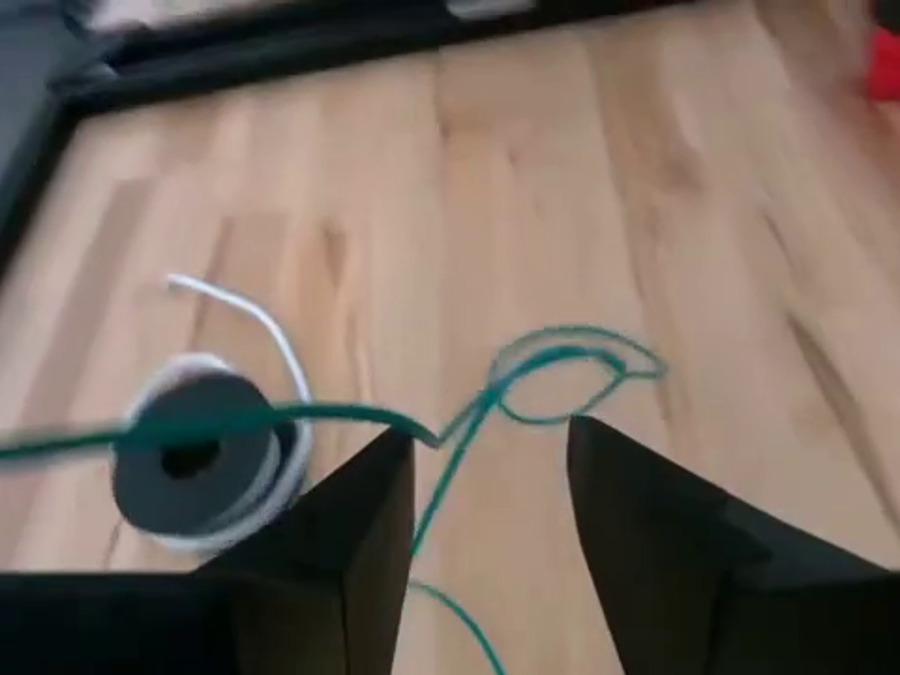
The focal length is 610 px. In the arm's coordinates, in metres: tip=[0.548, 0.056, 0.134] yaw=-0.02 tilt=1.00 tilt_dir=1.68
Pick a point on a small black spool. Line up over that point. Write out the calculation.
Small black spool: at (186, 484)
Where the gripper would land: (550, 614)
Gap right in the picture ≈ -0.127 m
Gap up in the picture ≈ 0.043 m
Picture right, in the arm's axes = (cos(yaw), sin(yaw)) = (cos(-0.02), sin(-0.02)) = (1.000, -0.020)
Picture up, in the arm's axes = (-sin(yaw), cos(yaw)) = (0.020, 1.000)
Move = gap right * picture right + gap up * picture up = -0.127 * (1.000, -0.020) + 0.043 * (0.020, 1.000) = (-0.126, 0.046) m
New position = tip + move = (0.548, 0.056) + (-0.126, 0.046) = (0.422, 0.102) m
Length of the move = sqrt((-0.126)^2 + 0.046^2) = 0.134 m
Lined up already (within 0.02 m)? 0.134 >= 0.02, so no
